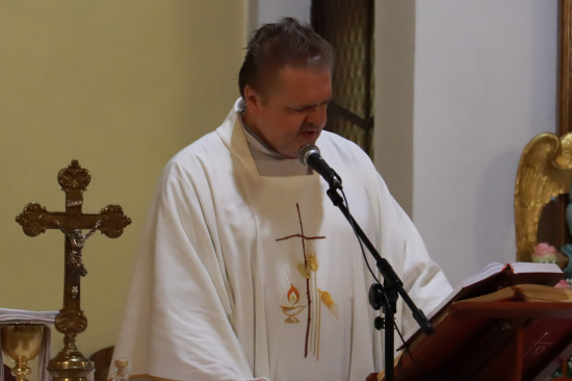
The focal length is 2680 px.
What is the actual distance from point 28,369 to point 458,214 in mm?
5234

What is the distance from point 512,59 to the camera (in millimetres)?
12377

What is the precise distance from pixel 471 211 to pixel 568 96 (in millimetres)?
702

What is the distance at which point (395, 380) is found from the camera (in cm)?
659

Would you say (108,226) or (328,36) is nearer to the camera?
(108,226)

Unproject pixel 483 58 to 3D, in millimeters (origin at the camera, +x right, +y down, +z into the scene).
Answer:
(913, -610, 12401)

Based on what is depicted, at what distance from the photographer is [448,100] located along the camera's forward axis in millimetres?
12396

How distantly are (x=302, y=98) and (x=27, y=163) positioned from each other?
16.4ft

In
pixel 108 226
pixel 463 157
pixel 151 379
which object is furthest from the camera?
pixel 463 157

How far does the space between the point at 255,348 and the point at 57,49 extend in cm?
531

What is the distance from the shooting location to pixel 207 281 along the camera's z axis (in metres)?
8.14

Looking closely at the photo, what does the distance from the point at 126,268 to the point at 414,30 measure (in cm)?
217

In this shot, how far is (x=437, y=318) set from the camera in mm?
6600

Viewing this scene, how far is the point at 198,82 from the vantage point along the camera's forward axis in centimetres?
1439

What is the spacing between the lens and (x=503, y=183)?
40.4ft

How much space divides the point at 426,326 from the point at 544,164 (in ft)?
19.6

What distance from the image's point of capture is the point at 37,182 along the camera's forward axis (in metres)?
13.2

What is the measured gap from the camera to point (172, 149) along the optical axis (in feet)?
46.3

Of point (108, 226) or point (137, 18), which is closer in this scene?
point (108, 226)

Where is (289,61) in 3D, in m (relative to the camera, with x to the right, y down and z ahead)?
(0.01, -0.40, 8.37)

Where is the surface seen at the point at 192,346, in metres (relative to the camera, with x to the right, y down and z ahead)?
(-0.27, 0.45, 7.72)

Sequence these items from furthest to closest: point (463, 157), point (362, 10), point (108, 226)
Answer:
point (362, 10) → point (463, 157) → point (108, 226)

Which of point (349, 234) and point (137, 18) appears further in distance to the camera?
point (137, 18)
